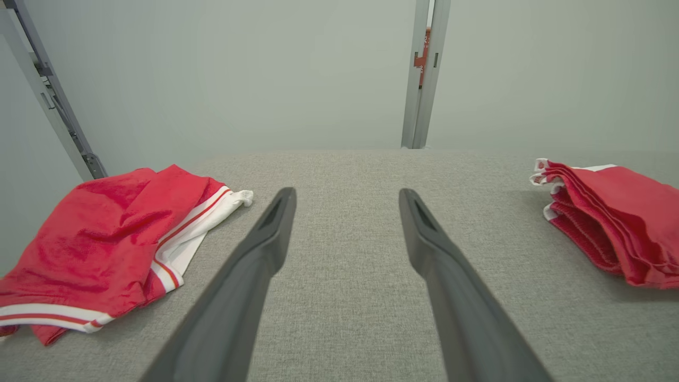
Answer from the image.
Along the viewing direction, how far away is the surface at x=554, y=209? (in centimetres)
The distance between the lens and the surface at x=554, y=209 is 27.7 centimetres.

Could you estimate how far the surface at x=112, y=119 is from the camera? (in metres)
From where the picture was taken, the surface at x=112, y=119 is about 0.734 metres away.

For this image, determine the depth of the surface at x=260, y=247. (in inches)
In camera coordinates, the surface at x=260, y=247 has a depth of 3.0 inches.

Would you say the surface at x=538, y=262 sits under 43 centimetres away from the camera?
Yes

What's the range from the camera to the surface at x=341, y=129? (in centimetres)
In camera coordinates, the surface at x=341, y=129 has a depth of 75.9 centimetres.

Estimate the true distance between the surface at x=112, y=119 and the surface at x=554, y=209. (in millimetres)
The vector from the surface at x=112, y=119 to the surface at x=554, y=209 has a length of 1034 millimetres.

